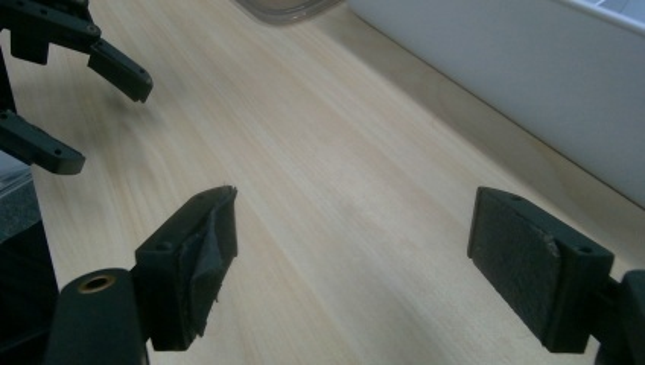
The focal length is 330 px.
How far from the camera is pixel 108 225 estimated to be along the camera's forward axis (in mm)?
197

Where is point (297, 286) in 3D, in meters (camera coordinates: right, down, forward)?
(-0.012, 0.052, 0.164)

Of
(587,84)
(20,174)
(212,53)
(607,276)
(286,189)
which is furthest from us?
(20,174)

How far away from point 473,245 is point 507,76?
0.120 m

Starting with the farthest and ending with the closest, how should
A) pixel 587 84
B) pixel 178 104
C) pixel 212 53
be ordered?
pixel 212 53, pixel 178 104, pixel 587 84

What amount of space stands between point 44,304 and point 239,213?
234mm

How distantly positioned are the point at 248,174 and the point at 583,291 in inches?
6.70

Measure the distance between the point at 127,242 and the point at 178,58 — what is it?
16.1 centimetres

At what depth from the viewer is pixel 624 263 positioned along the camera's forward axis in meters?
0.149

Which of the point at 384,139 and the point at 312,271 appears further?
the point at 384,139

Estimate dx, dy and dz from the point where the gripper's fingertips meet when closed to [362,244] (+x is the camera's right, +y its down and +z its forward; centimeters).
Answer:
(1.2, 2.5, 5.8)

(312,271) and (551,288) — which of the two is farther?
(312,271)

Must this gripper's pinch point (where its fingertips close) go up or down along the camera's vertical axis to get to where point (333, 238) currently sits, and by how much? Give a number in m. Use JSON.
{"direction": "down", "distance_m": 0.023}

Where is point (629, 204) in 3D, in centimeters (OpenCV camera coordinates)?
(15.1, 1.1, 16.2)

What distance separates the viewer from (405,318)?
149 millimetres

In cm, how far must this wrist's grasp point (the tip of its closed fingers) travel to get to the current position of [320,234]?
6.8

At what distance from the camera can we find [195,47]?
0.278 meters

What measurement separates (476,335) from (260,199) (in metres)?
0.127

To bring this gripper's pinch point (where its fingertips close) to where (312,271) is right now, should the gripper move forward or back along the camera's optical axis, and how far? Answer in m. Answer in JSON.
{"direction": "forward", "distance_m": 0.054}

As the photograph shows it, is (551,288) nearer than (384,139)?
Yes

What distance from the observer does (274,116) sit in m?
0.225

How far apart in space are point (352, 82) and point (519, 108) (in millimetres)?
105

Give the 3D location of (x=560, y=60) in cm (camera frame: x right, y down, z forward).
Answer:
(10.5, -5.4, 14.5)

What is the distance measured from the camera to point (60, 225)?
0.201m

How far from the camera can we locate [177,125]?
0.764ft

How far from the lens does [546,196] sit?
170 millimetres

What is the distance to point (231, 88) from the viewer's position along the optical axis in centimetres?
24.5
